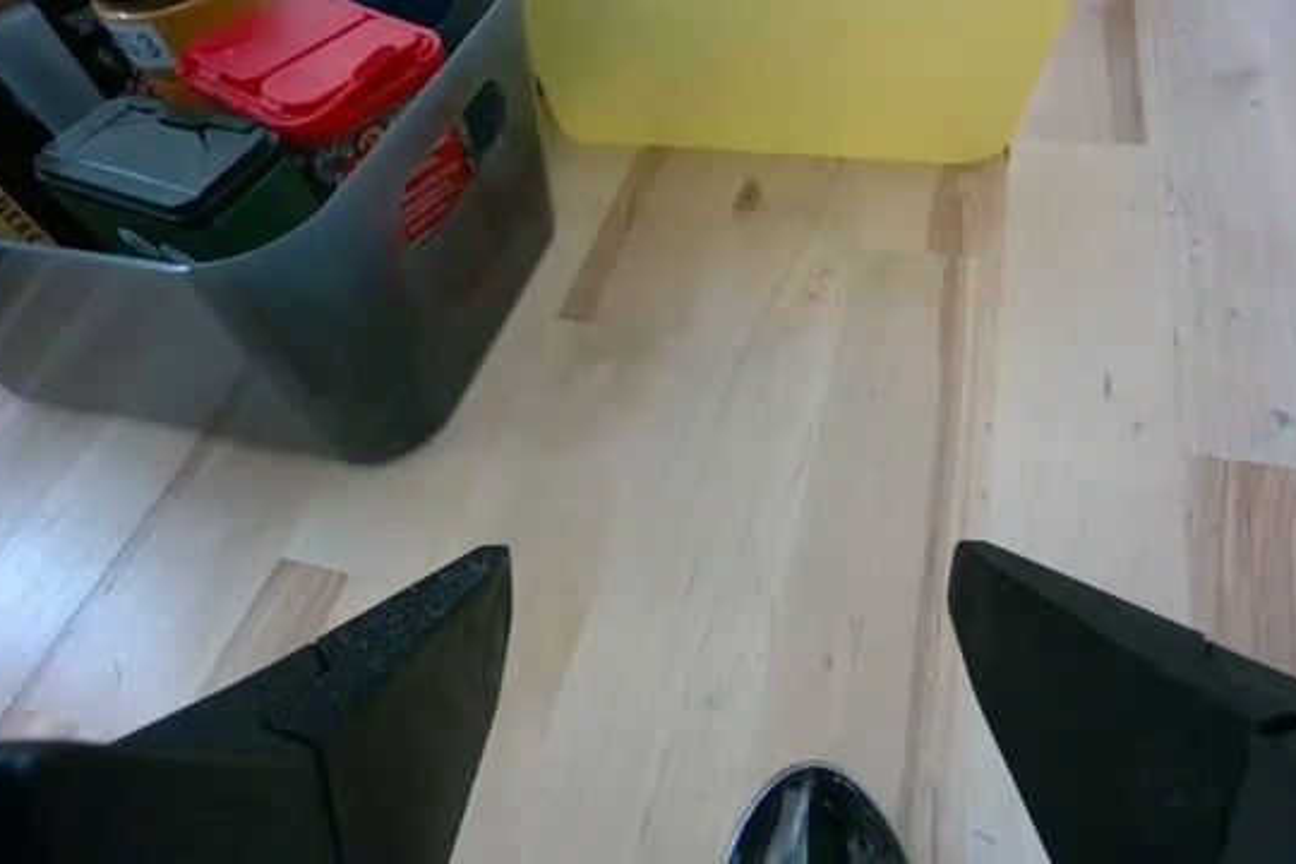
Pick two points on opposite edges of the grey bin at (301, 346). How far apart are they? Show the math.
Physical span ≈ 18.0 cm
Edges: (16, 392), (546, 179)
Span in pixels = √((546 - 16)² + (392 - 179)²) = 571 px
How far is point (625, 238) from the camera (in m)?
0.26
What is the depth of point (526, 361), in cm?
23.6
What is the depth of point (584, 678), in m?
0.18
